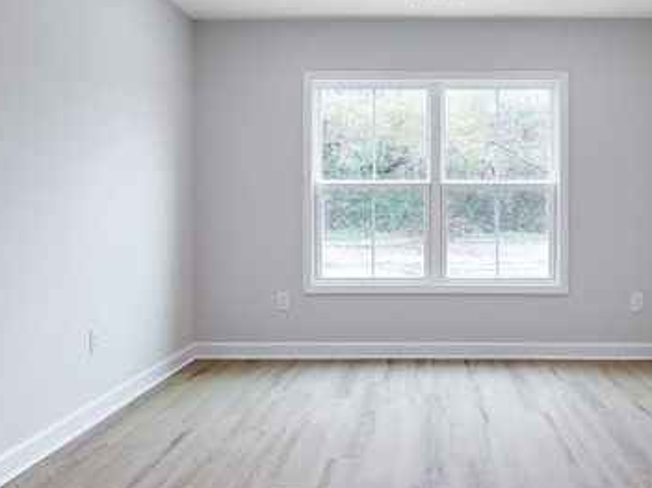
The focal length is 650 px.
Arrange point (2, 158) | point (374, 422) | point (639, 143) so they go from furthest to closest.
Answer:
point (639, 143) → point (374, 422) → point (2, 158)

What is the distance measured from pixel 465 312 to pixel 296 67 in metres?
2.17

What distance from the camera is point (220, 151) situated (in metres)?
4.84

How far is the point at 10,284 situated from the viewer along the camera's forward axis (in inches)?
112

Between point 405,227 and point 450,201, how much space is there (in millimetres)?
382

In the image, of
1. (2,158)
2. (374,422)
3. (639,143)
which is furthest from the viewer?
(639,143)

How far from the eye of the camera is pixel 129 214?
3894mm

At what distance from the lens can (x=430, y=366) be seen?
14.5 ft

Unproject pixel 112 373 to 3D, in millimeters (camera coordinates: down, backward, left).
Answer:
(697, -3748, 1132)

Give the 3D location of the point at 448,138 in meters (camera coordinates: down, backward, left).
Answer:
(-0.79, -4.67, -0.91)

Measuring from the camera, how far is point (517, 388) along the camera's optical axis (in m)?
3.81

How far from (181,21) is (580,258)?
329cm

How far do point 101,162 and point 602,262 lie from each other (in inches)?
131

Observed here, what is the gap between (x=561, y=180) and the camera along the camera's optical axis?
4.48 meters

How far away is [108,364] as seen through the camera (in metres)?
3.71

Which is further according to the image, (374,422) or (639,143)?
(639,143)

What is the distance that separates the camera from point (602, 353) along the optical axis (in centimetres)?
447

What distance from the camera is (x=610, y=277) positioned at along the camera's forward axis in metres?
4.46

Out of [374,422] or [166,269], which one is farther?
[166,269]

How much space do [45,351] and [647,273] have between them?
379 cm

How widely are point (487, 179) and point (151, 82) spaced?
2.37 meters

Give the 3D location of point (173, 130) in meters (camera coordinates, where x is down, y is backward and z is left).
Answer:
(-0.77, -4.50, 1.00)

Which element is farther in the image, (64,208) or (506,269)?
(506,269)
